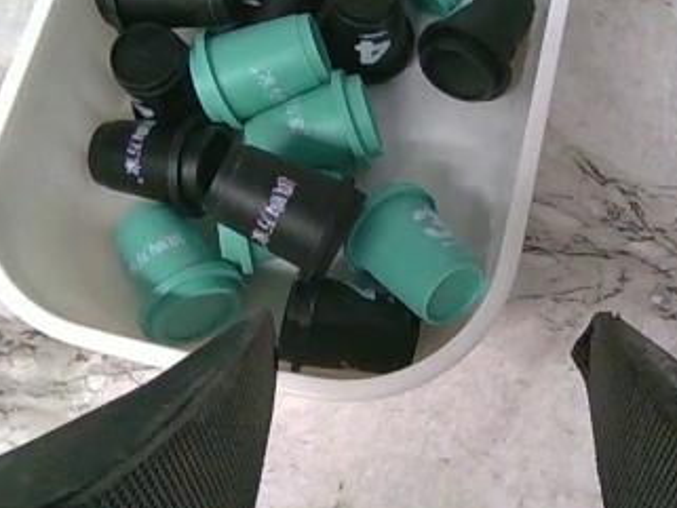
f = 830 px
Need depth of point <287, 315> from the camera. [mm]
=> 264 millimeters
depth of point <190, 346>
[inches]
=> 11.1 inches
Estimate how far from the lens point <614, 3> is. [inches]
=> 12.6 inches
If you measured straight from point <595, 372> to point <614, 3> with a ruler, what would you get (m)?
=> 0.231 meters
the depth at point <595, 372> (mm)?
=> 137 millimeters
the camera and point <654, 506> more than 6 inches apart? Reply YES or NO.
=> NO
